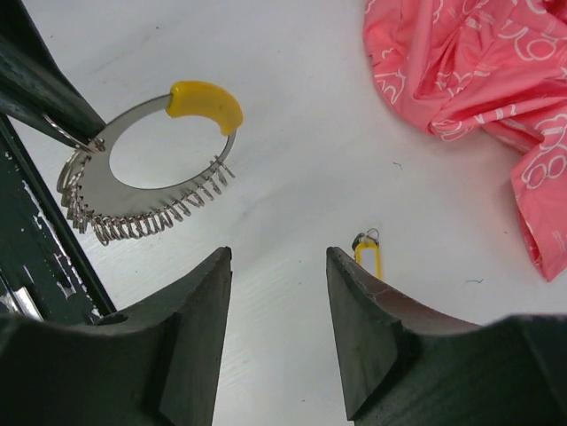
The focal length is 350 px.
Need depth of the point at <368, 256> from the camera. Report lengths in centimeters. Digits only.
=> 33.3
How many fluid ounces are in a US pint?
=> There are 16 US fluid ounces in a US pint.
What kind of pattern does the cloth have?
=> It has pale looping outlines, including rounded oval shapes, on a pinkish-red background.
Does the spot at pixel <522, 209> lie beyond 18 cm of the camera?
=> yes
Depth of the spot at pixel <477, 37> from the viewer? Report lengths in centimeters. Digits only.
=> 30.3
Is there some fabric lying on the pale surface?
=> Yes, there is.
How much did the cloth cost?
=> Can't tell from the photo.
